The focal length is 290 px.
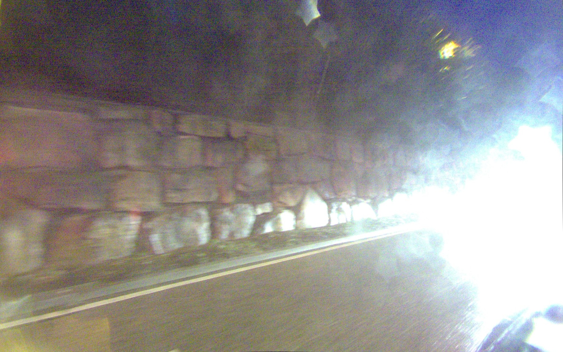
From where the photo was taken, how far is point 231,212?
6010 millimetres

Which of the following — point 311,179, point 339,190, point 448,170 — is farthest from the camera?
point 448,170

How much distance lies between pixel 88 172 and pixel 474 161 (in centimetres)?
1721

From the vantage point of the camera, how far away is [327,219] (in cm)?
785

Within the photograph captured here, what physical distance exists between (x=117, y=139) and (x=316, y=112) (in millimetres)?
10451

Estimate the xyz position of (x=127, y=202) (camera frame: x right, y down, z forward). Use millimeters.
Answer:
(-2477, 475, 4798)

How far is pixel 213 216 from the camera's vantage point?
5.82m

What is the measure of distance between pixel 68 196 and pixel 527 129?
41587 millimetres

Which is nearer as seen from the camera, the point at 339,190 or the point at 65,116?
the point at 65,116

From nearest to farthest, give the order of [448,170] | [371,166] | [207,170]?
[207,170] → [371,166] → [448,170]

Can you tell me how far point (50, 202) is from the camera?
4.15 meters

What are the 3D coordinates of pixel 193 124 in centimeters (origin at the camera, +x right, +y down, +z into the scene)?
(-166, -91, 572)

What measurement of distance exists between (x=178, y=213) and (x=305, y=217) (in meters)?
3.28

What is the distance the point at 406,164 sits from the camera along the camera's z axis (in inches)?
441

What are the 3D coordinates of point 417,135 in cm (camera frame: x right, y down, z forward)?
(1009, -259, 2096)

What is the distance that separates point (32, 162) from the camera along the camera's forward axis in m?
4.16

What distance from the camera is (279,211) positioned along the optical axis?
687 cm

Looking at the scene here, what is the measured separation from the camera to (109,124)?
4.84m

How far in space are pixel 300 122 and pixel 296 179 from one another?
614cm

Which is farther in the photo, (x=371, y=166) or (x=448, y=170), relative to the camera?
(x=448, y=170)

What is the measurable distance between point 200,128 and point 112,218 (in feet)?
7.36

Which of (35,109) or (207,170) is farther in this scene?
(207,170)

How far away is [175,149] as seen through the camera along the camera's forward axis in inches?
214
